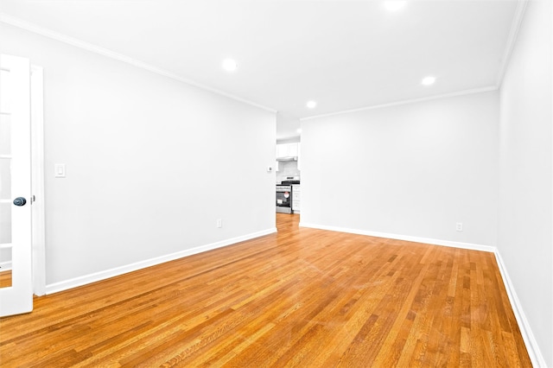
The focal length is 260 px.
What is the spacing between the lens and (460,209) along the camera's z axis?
405 centimetres

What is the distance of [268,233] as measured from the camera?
500 cm

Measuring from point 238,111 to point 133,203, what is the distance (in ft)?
7.35

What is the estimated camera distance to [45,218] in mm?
2391

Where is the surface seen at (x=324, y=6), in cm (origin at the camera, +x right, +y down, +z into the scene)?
(38, -142, 204)

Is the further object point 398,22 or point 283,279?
point 283,279

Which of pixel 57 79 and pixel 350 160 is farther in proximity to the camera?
pixel 350 160

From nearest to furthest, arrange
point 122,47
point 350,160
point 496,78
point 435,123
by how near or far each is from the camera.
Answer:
point 122,47, point 496,78, point 435,123, point 350,160

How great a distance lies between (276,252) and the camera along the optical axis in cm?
376

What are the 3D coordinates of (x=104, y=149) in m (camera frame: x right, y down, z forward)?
(-1.87, -0.37, 2.78)

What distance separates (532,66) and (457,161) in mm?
2558

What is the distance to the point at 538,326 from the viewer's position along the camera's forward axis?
1.50 m

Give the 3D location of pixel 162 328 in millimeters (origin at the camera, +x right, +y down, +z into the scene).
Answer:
(-820, 1045, 1843)

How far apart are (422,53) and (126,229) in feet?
12.7

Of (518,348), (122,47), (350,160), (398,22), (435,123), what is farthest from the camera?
(350,160)

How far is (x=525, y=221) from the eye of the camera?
1899mm

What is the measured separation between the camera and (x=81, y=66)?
2.60m

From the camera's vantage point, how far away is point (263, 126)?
4875mm

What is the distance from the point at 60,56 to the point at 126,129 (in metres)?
0.85

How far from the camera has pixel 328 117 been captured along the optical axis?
541cm

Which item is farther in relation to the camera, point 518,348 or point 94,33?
point 94,33

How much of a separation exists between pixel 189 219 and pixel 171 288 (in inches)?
48.8

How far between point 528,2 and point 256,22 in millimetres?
2092
